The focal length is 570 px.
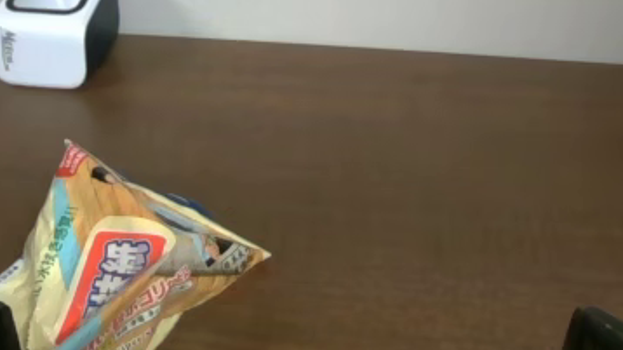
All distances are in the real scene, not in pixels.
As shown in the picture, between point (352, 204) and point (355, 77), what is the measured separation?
20.0 centimetres

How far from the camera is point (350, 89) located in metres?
0.53

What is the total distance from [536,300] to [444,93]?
0.25 meters

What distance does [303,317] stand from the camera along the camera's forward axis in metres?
0.31

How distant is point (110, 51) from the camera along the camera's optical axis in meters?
0.57

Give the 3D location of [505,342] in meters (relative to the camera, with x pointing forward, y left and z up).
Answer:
(0.304, -0.100, -0.086)

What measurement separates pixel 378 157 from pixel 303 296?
15.4 cm

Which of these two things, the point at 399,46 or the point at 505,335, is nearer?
the point at 505,335

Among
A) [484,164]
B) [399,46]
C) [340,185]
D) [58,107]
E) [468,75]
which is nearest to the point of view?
[340,185]

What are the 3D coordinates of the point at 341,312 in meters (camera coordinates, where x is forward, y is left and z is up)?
(0.312, -0.016, -0.073)

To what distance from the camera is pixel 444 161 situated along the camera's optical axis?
17.29 inches

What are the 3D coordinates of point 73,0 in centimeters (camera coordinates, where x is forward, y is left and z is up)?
(49.0, 21.5, 15.7)

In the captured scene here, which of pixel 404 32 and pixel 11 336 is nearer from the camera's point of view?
pixel 11 336

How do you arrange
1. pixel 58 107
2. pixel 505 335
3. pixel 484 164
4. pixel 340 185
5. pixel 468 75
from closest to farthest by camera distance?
pixel 505 335, pixel 340 185, pixel 484 164, pixel 58 107, pixel 468 75

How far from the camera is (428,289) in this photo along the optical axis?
33.0cm

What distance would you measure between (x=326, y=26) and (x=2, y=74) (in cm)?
32.2

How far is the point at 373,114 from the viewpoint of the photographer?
0.49 m

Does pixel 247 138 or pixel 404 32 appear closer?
pixel 247 138

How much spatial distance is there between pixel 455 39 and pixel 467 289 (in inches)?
13.78

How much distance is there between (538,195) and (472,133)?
0.09 metres

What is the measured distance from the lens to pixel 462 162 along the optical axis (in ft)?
1.44

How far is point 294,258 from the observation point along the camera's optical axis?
0.34 meters

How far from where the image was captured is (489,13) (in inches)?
23.05
